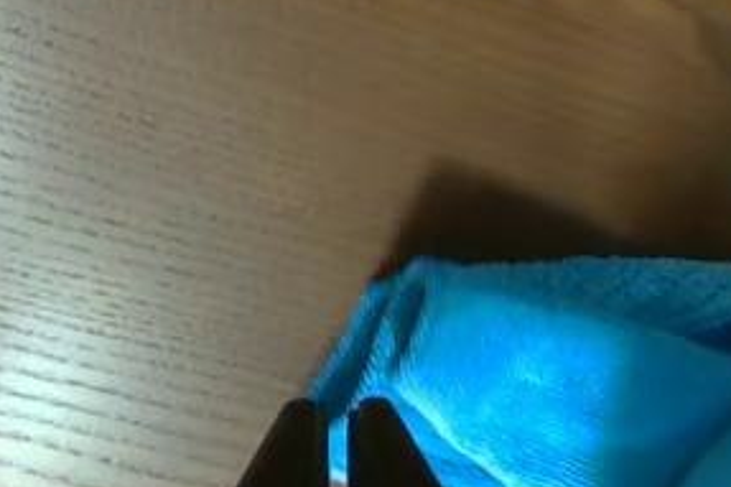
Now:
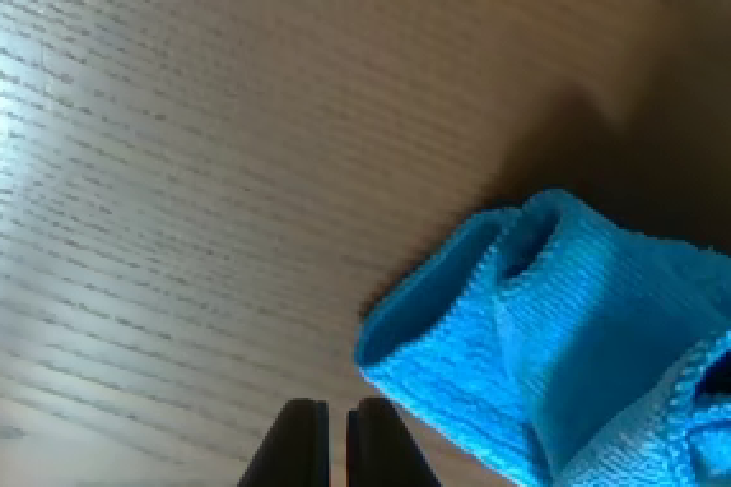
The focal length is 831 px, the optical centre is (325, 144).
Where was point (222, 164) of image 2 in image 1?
[20, 181]
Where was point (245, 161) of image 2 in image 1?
[44, 177]
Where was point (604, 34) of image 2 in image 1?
[403, 15]
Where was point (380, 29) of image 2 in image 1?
[164, 28]
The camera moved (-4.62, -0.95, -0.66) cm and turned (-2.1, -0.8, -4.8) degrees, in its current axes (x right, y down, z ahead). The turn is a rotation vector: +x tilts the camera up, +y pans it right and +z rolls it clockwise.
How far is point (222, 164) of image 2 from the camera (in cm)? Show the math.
Match in image 1: (20, 181)
Lens distortion: small
Corrected for the turn = (20, 181) rotated by (2.1, 0.8, 4.8) degrees = (32, 125)
Disparity in x = 32 - 222 = -190 px
Pixels from centre = 32 - 325 = -293 px
Depth = (focal length * move right - pixels from centre * move ahead) / disparity = (831 * (-4.62) - (-293) * (-0.66)) / (-190) = (-3839.22 - 193.38) / (-190) = -4032.6 / (-190) = 21.2 cm
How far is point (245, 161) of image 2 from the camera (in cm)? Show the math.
Match in image 1: (44, 177)
Lens distortion: small
Corrected for the turn = (44, 177) rotated by (2.1, 0.8, 4.8) degrees = (56, 123)
Disparity in x = 56 - 245 = -189 px
Pixels from centre = 56 - 325 = -269 px
Depth = (focal length * move right - pixels from centre * move ahead) / disparity = (831 * (-4.62) - (-269) * (-0.66)) / (-189) = (-3839.22 - 177.54) / (-189) = -4016.76 / (-189) = 21.3 cm
